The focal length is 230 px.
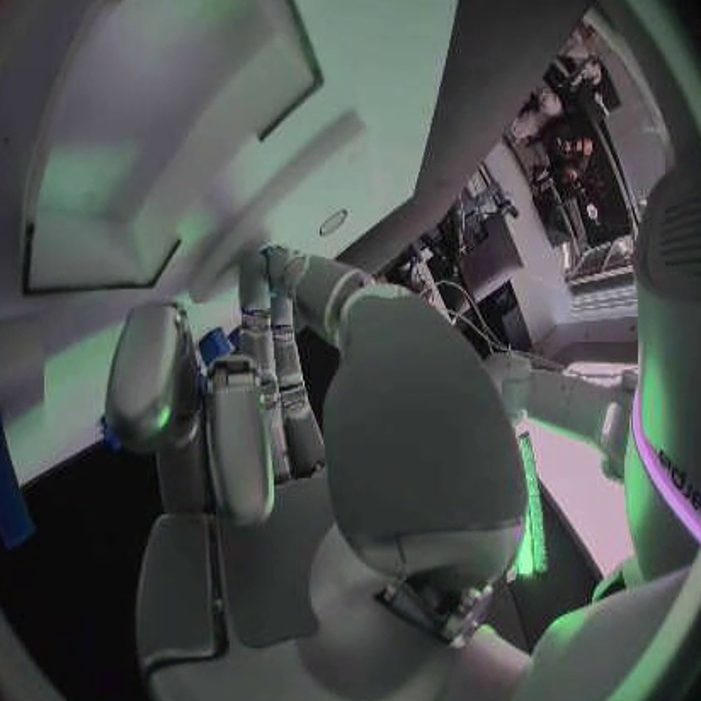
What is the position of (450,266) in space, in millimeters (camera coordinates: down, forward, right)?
(-214, 685, 323)

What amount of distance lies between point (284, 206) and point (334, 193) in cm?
3.4

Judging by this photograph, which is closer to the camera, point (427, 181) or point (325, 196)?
point (325, 196)

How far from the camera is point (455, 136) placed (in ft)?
0.499

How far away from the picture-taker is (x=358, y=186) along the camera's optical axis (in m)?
0.130

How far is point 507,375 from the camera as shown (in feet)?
1.301

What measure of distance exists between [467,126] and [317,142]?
0.513ft

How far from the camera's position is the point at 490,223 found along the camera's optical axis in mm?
1252

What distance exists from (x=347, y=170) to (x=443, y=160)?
0.468 ft

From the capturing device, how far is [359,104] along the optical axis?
0.234 feet

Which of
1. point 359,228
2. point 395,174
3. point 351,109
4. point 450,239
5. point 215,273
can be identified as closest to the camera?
point 351,109

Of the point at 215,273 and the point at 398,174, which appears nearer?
the point at 215,273

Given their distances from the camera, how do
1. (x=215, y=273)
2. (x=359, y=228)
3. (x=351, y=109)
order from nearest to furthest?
(x=351, y=109) → (x=215, y=273) → (x=359, y=228)

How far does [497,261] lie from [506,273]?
3.24 inches

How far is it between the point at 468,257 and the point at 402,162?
4.846ft

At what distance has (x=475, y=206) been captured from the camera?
117.9cm

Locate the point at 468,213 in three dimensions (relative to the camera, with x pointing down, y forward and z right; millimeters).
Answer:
(-672, 1232, 748)

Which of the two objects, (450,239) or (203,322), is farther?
(450,239)

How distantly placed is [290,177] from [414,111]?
75 millimetres

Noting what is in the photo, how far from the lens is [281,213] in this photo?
3.87 inches

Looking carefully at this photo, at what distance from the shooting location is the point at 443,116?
116 mm

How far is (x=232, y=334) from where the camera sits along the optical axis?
0.190 meters

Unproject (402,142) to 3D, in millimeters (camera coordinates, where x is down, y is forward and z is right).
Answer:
(-100, 114, 33)
